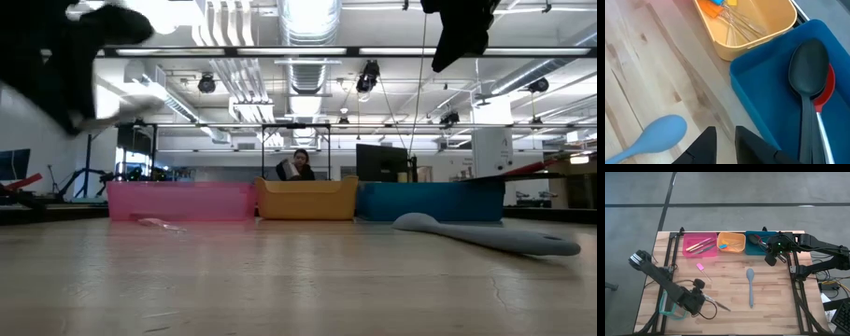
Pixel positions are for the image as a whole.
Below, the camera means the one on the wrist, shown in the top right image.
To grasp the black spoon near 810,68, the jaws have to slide right.
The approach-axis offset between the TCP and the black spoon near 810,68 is 24 centimeters.
